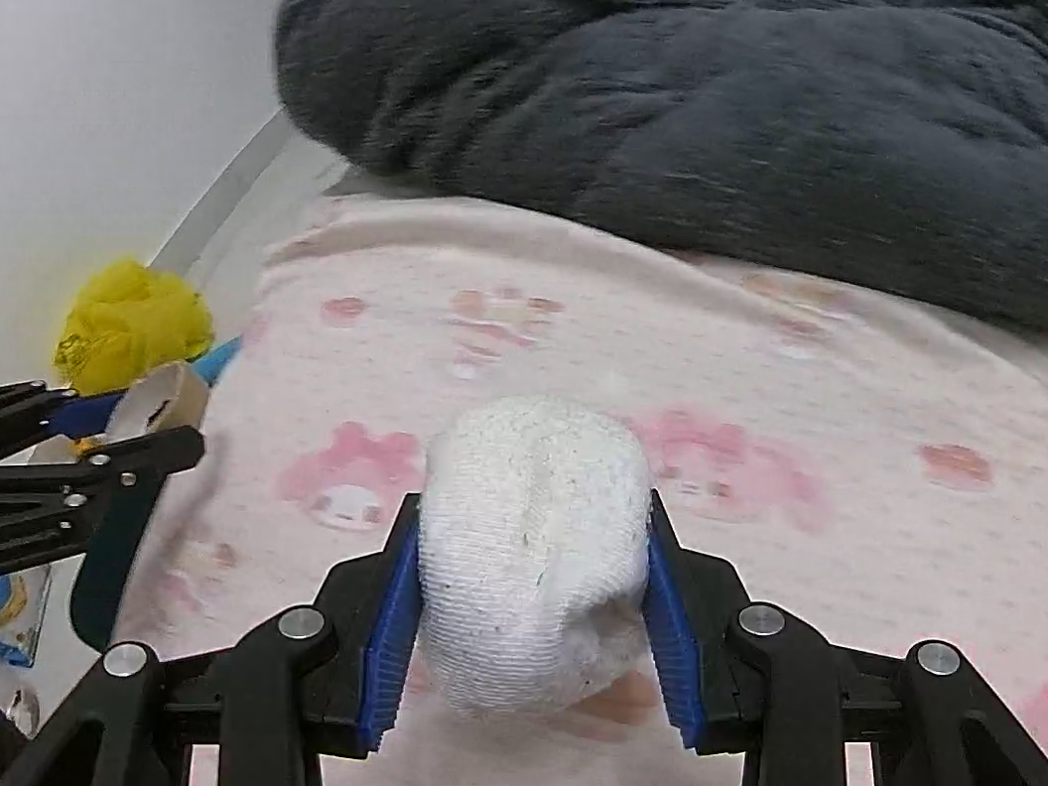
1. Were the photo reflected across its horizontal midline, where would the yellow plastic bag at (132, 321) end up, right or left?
Left
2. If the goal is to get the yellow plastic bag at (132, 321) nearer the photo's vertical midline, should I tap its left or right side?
Left
